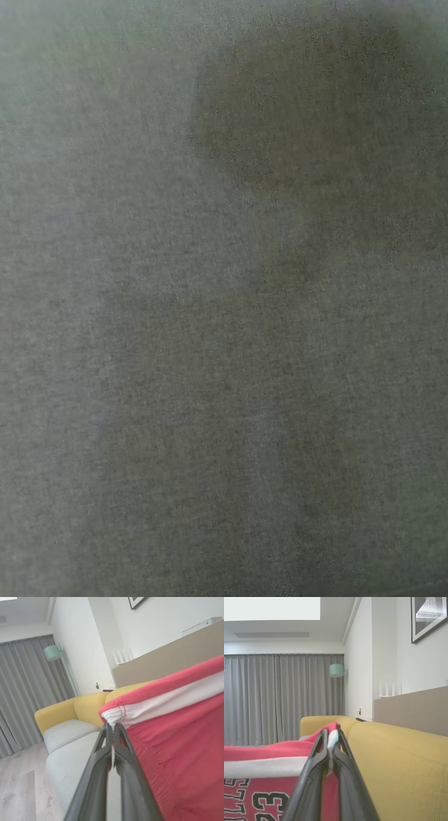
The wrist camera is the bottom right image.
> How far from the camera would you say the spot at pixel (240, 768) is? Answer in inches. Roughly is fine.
4 inches
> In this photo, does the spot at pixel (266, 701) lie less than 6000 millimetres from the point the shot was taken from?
yes
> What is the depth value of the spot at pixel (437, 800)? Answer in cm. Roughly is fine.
36 centimetres
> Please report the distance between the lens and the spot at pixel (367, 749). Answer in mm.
860 millimetres
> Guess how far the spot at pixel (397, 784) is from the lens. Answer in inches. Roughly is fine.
20 inches
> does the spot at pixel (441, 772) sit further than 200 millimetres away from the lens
yes
